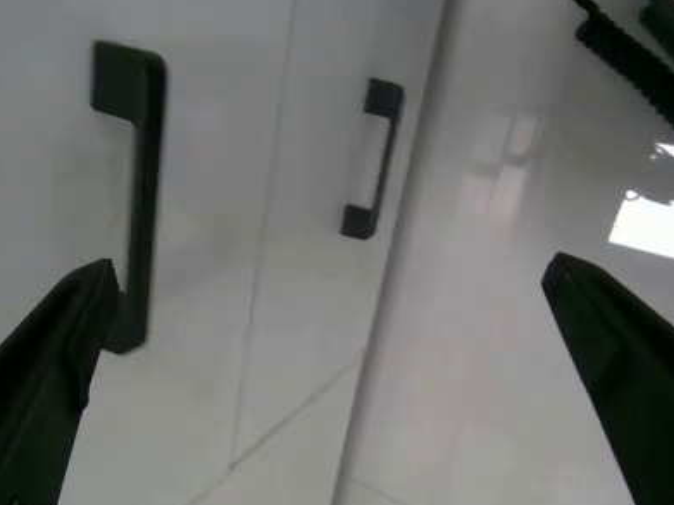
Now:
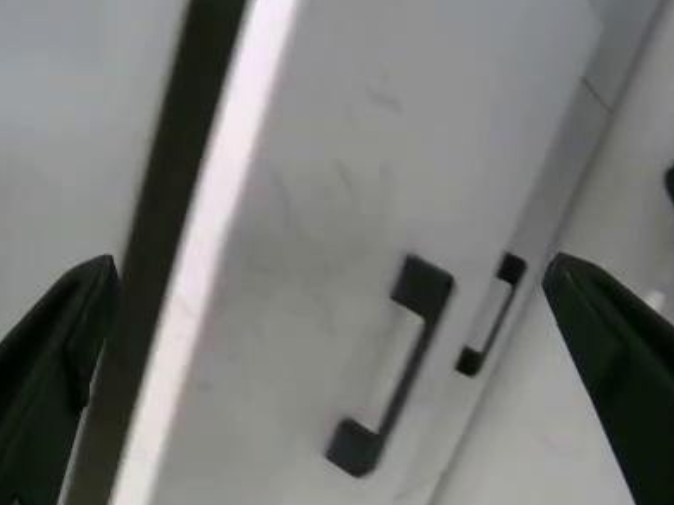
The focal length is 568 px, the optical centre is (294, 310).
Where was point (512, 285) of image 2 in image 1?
[392, 121]
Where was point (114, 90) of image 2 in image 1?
out of view
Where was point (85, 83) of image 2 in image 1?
out of view
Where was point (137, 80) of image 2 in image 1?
out of view
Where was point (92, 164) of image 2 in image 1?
out of view
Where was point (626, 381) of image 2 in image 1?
on the gripper
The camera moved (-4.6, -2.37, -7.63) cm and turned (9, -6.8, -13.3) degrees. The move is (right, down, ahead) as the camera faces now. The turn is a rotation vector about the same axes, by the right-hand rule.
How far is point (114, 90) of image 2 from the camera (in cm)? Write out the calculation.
In image 1: out of view, so can't triangulate
Depth ≈ 16.3 cm
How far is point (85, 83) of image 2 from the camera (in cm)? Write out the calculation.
In image 1: out of view, so can't triangulate
Depth ≈ 15.7 cm
